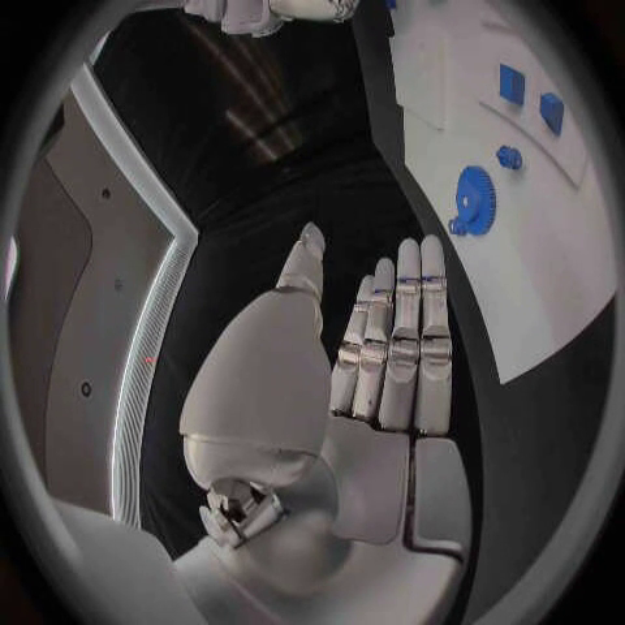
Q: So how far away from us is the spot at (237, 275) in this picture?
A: The scene depth at the spot at (237, 275) is 104 cm.
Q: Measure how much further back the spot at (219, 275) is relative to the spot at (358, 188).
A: In this image, the spot at (219, 275) is behind the spot at (358, 188) by roughly 23 cm.
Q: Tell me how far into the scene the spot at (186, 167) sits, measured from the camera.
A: From the look of it, the spot at (186, 167) is 101 cm from the camera.
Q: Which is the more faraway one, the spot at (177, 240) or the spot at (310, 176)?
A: Given the spot at (177, 240) and the spot at (310, 176), the farther one from the lens is the spot at (177, 240).
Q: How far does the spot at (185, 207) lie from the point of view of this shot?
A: The spot at (185, 207) lies at roughly 130 cm from the camera.
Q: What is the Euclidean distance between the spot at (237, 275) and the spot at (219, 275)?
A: From the spot at (237, 275) to the spot at (219, 275) it is 20 cm.
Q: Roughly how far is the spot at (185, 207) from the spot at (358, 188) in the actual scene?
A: The distance separating the spot at (185, 207) and the spot at (358, 188) is roughly 154 cm.
